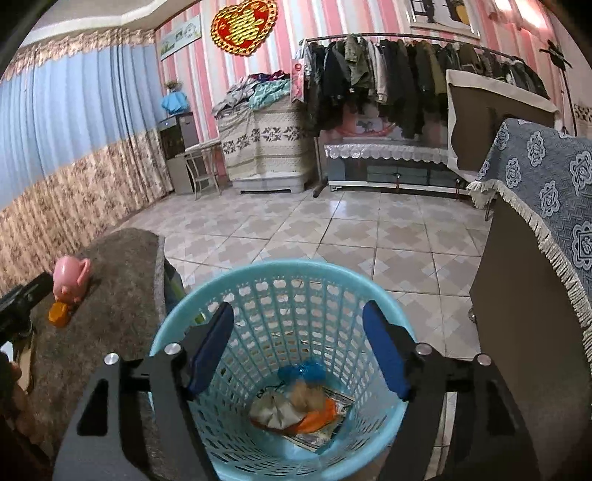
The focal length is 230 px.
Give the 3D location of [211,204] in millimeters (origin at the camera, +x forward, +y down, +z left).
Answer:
(2066, -377, 819)

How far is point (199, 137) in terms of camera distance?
246.0 centimetres

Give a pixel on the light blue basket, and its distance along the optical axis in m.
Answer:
[281, 296], 0.303 m

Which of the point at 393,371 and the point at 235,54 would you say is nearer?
the point at 393,371

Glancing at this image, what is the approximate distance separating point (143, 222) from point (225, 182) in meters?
1.044

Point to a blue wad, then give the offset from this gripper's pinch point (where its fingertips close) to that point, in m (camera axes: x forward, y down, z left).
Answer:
(303, 370), offset (0.193, 0.164, -0.009)

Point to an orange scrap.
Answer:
(318,418)

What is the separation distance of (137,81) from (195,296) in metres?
3.213

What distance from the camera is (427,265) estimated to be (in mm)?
954

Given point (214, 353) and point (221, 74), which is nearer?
point (214, 353)

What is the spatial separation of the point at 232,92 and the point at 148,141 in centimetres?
144.0

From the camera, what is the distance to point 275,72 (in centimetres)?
171.6

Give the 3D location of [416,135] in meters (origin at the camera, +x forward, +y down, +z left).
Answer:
(1.608, -0.923, -1.021)

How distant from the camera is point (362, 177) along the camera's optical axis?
1.763 meters

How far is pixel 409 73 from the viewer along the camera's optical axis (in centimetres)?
108.3

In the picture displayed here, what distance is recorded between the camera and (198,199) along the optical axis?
7.484ft

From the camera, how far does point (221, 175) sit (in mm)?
2478

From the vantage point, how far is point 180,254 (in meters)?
1.341

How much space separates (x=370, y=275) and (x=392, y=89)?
124.9cm

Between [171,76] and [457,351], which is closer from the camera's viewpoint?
[457,351]
